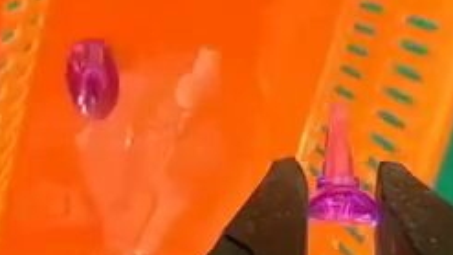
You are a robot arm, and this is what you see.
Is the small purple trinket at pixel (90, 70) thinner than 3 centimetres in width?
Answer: yep
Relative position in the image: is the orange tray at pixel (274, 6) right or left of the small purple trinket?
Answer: right
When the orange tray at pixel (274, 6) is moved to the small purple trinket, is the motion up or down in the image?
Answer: down
